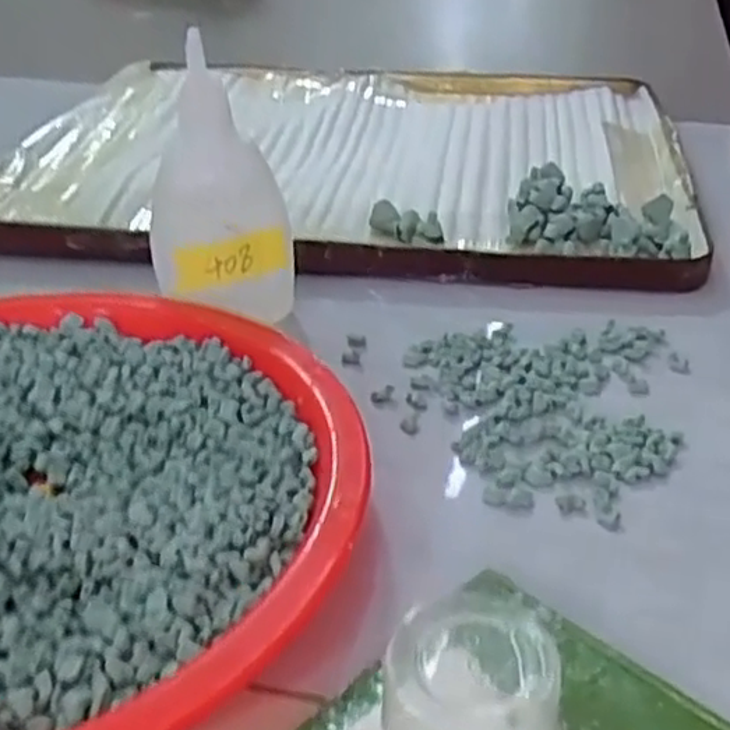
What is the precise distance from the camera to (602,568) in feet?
0.695

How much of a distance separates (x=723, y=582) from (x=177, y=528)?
0.425 ft

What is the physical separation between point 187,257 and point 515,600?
0.526 feet

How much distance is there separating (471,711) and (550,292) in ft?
0.621

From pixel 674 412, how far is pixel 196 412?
0.139m

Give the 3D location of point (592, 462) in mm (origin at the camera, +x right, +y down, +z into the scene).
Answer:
(62, 27, 242)

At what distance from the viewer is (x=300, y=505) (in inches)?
8.33

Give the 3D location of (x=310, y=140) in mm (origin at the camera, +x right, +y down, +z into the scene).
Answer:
(-27, -111, 455)

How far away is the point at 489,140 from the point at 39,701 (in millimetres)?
345

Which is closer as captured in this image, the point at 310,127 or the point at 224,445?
the point at 224,445

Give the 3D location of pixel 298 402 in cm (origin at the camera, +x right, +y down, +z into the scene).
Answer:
(-1.8, 1.1, 24.9)

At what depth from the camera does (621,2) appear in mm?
813

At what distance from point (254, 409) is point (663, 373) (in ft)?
0.426

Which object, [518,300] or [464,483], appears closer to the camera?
[464,483]

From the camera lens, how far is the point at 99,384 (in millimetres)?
266

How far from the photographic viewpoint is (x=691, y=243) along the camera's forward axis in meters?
0.329

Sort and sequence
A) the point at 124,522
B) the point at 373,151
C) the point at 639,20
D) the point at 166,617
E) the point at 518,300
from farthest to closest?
1. the point at 639,20
2. the point at 373,151
3. the point at 518,300
4. the point at 124,522
5. the point at 166,617

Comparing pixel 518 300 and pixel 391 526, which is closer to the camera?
pixel 391 526

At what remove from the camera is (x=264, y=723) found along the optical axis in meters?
0.178

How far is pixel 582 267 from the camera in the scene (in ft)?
1.067

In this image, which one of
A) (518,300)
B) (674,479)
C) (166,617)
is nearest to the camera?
(166,617)

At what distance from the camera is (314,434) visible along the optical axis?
0.771ft

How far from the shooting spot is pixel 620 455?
0.797ft
